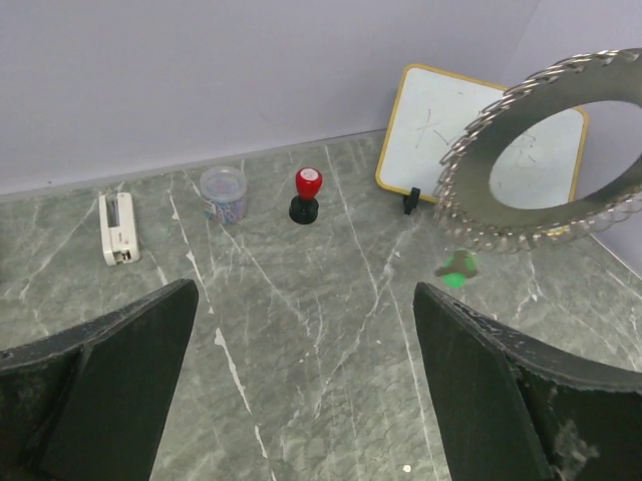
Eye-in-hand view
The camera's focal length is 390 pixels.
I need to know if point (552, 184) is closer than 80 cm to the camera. yes
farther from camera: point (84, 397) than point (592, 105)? no
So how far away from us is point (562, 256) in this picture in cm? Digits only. 59.4
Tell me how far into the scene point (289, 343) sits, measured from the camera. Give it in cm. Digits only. 43.5
